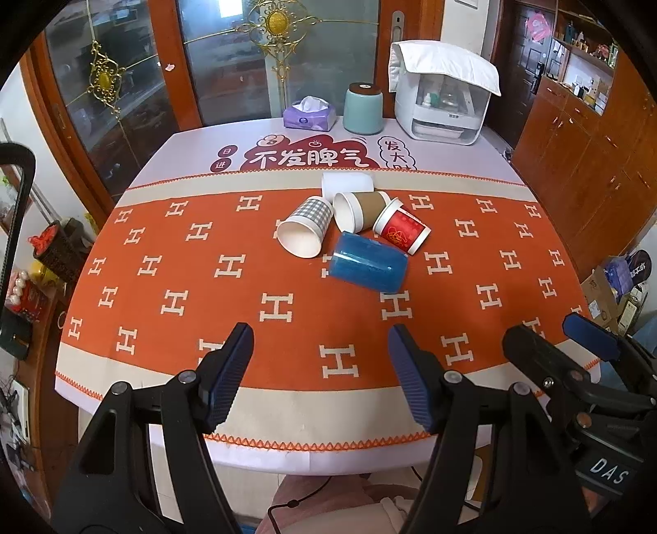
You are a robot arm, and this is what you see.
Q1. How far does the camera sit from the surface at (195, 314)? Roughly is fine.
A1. 0.36 metres.

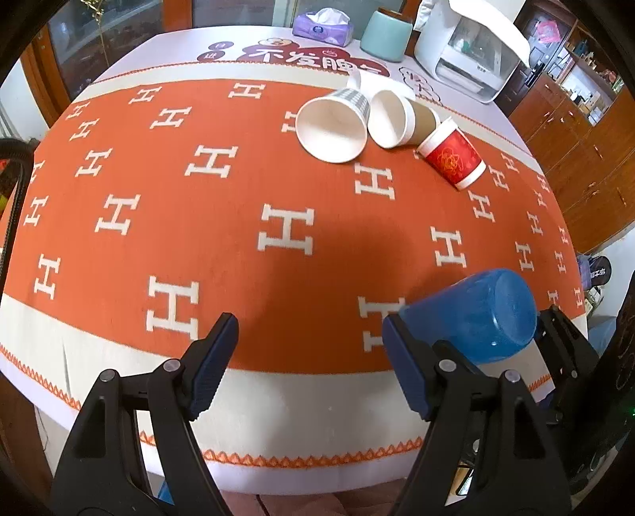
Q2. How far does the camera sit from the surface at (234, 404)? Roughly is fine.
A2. 0.15 metres.

